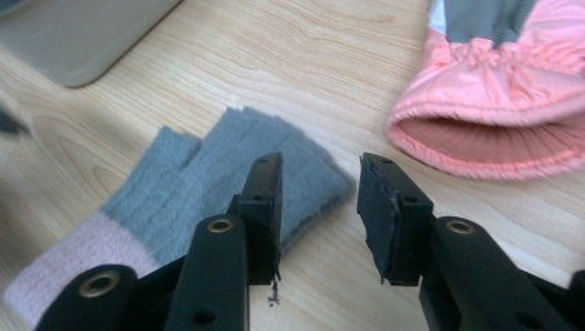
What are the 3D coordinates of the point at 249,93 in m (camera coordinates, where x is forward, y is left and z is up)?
(0.224, 0.032, 0.054)

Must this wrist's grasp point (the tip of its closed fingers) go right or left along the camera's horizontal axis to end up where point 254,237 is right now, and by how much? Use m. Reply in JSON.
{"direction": "left", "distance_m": 0.018}

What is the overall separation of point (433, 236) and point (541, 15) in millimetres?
170

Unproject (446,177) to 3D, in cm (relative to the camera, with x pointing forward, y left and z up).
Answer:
(17.4, -9.0, -0.7)

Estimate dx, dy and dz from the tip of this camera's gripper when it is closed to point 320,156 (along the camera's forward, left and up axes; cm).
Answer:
(7.1, -0.9, 1.2)

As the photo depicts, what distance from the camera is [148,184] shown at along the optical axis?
18.7 centimetres

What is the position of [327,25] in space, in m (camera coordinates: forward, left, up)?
(0.244, -0.029, 0.114)

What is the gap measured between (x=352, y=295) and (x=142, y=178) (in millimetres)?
143

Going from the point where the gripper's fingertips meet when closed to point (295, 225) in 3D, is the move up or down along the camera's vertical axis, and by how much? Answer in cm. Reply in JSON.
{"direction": "down", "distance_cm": 2.6}

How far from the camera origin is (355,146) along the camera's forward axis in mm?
192

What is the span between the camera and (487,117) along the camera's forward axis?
0.14 meters

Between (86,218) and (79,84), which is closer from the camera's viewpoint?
(86,218)

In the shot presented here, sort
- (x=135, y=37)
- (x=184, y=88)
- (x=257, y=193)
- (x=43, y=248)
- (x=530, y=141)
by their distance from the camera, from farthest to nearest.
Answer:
(x=135, y=37), (x=184, y=88), (x=43, y=248), (x=530, y=141), (x=257, y=193)

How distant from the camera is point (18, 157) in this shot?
230mm

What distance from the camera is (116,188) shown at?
0.20m

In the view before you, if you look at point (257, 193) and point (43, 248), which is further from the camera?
point (43, 248)

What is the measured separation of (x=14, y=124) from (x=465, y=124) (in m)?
0.22

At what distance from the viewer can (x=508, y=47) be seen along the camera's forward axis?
15.8 cm

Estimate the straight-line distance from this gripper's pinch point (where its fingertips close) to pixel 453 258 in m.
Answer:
0.06

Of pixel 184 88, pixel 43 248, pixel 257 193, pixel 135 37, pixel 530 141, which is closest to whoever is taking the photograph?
pixel 257 193

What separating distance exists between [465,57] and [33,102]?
0.33 m

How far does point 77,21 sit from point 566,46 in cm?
30.7

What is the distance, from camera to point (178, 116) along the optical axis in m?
0.23

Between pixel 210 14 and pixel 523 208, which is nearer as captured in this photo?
pixel 523 208

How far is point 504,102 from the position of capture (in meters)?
0.14

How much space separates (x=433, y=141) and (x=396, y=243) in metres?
0.11

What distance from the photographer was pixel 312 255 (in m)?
0.17
